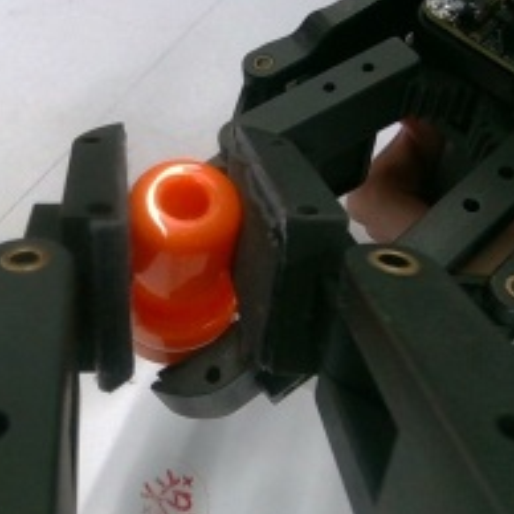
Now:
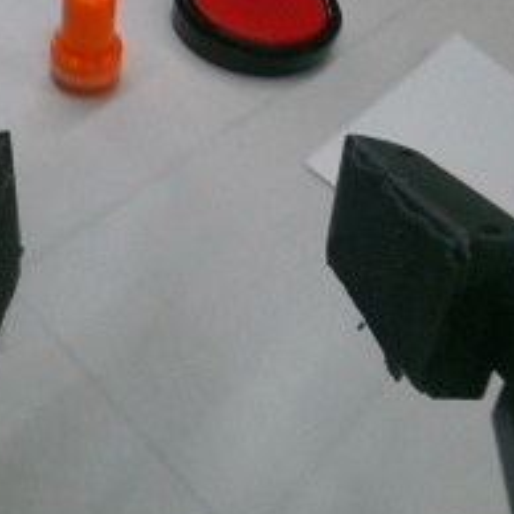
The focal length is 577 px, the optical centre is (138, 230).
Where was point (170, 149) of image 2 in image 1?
out of view
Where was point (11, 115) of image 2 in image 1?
out of view
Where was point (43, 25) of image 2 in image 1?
out of view
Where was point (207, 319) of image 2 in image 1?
out of view
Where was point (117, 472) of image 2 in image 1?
out of view
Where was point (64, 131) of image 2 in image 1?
out of view
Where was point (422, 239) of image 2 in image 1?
on the gripper
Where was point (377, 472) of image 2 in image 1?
out of view
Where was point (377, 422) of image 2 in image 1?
out of view
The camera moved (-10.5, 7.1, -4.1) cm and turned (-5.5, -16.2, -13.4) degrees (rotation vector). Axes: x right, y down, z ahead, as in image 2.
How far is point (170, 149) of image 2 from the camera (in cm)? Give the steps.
In image 1: out of view, so can't triangulate
Depth ≈ 19.8 cm
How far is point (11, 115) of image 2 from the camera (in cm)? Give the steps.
In image 1: out of view, so can't triangulate
Depth ≈ 19.9 cm
